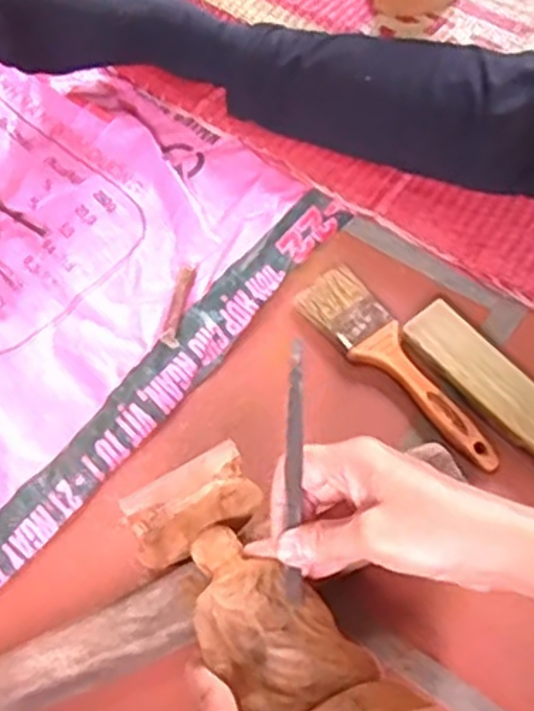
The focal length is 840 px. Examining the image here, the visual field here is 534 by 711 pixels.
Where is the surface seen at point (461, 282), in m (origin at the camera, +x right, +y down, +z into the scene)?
(0.146, -0.055, 0.635)

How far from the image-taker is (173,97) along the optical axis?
2.394 feet

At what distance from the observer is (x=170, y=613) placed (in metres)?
0.48

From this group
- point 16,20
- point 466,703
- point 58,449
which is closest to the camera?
point 466,703

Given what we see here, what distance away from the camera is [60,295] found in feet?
2.07

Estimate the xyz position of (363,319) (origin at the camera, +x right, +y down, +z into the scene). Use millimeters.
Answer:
(69, -26, 609)

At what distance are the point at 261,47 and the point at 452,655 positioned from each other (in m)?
0.47

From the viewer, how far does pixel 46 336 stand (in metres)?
0.61

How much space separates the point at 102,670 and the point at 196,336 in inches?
9.10

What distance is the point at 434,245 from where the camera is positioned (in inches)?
25.49

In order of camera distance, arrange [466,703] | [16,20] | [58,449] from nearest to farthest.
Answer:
[466,703] < [58,449] < [16,20]

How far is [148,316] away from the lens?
0.62 metres

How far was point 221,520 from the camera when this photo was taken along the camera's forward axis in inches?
19.49

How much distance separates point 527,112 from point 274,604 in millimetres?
386

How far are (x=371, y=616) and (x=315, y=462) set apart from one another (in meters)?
0.13

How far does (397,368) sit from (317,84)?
0.24 m

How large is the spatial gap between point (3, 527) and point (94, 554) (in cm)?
6.3

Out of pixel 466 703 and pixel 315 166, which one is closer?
pixel 466 703

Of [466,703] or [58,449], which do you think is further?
[58,449]

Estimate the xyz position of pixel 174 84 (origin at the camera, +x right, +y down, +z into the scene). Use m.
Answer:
(-0.082, -0.241, 0.731)

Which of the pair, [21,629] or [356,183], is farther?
[356,183]

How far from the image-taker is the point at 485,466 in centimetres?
55.9

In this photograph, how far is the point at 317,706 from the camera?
0.42 meters
